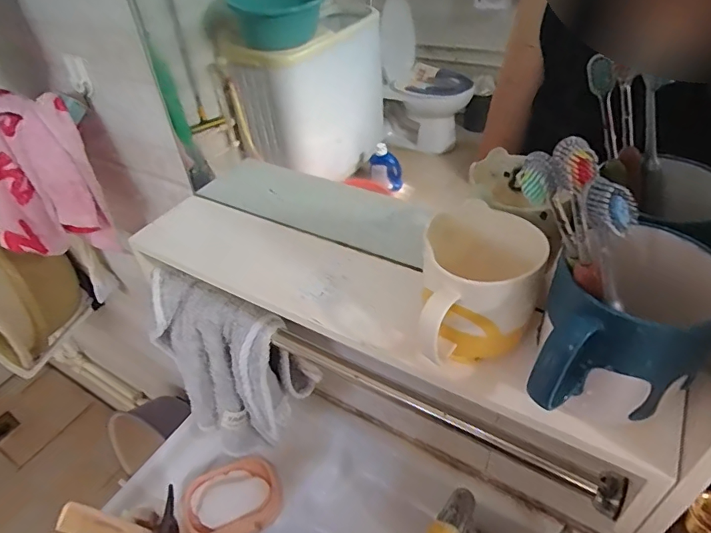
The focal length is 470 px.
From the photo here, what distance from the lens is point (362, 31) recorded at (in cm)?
218.4

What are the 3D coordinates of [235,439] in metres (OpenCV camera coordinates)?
(-0.144, 0.207, 0.574)

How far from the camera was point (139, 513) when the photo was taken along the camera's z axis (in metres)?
0.541

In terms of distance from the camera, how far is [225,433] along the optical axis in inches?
22.31

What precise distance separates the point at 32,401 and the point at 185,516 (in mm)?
1537

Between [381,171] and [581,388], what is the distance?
2.324 metres

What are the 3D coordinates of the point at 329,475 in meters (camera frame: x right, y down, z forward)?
(-0.037, 0.288, 0.664)

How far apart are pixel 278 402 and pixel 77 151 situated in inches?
15.03

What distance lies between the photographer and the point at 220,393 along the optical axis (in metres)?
0.529

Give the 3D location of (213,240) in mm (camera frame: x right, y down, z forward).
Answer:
(-144, -27, 475)

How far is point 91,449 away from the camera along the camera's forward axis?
148.3 centimetres

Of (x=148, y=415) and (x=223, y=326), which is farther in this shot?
(x=148, y=415)

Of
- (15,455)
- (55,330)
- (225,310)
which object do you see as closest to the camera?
(225,310)

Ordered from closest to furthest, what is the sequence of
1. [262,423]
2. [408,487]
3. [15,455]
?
[262,423]
[408,487]
[15,455]

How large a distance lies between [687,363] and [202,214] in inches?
17.24

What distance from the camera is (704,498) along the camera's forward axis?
31.3cm

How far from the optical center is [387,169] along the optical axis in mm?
2519

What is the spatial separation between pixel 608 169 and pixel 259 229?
32.1 centimetres

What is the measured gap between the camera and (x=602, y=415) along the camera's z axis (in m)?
0.289

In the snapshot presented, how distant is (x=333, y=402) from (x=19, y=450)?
1.524 metres

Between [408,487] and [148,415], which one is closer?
[408,487]

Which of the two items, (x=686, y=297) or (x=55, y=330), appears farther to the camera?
(x=55, y=330)

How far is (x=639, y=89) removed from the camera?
1.043 feet
